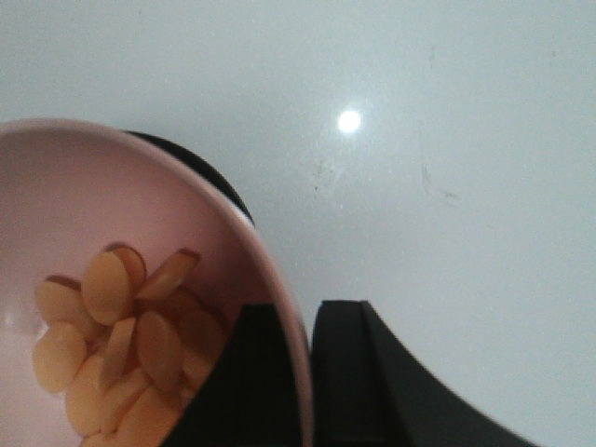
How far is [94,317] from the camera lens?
0.151 metres

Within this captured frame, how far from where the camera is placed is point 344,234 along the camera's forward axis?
1.024ft

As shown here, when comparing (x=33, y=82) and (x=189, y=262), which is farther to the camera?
(x=33, y=82)

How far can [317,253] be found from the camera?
309mm

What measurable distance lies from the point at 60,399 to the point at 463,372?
22.3cm

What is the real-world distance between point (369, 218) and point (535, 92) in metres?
0.157

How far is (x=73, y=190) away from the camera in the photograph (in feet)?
0.454

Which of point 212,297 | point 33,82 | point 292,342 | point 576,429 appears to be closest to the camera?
point 292,342

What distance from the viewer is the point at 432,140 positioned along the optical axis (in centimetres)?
33.0

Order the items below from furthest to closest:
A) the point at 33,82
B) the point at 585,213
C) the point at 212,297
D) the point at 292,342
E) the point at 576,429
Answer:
the point at 33,82
the point at 585,213
the point at 576,429
the point at 212,297
the point at 292,342

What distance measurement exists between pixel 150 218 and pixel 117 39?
274 millimetres

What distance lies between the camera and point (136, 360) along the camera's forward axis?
0.149 metres

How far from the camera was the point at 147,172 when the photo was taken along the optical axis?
0.446 ft

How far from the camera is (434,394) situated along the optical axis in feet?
0.251

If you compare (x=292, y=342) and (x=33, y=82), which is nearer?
(x=292, y=342)

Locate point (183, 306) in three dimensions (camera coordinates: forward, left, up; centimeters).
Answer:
(15.0, 3.6, -3.1)

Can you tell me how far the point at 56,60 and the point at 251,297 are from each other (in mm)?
313

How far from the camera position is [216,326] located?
14.7 cm

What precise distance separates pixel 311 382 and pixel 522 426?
242mm

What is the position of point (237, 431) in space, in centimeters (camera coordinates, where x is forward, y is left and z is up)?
(6.9, 0.9, -3.3)

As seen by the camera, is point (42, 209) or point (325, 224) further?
point (325, 224)

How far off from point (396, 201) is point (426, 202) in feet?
0.066

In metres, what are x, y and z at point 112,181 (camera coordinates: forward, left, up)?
(0.137, 0.055, 0.009)
